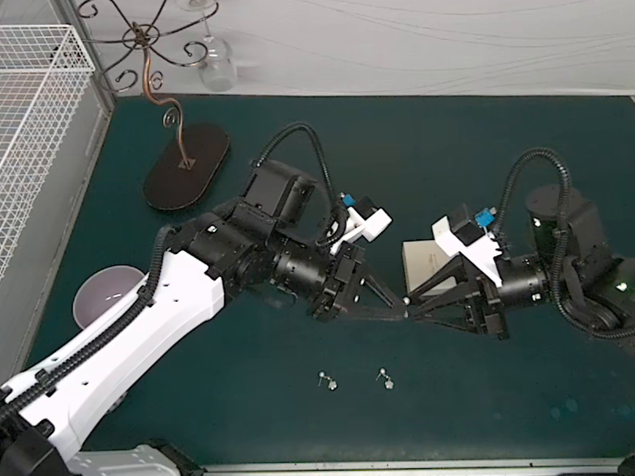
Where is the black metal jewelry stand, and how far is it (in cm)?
(172, 186), 107.3 cm
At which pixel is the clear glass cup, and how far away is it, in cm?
(216, 65), 104.1 cm
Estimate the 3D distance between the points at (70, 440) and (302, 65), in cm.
87.7
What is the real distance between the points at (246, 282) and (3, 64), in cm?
54.0
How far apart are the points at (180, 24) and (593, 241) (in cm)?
67.0
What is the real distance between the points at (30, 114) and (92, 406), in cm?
38.0
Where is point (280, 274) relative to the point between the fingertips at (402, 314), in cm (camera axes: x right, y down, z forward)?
-13.5, -5.1, -2.8
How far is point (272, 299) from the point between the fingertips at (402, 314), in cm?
15.0
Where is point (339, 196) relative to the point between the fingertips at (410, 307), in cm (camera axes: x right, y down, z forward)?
-8.5, -12.6, 3.4
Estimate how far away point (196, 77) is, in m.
1.004
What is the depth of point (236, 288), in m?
0.559
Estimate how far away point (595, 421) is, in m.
0.828
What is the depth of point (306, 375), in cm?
86.1
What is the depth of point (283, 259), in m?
0.622
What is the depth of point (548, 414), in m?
0.833
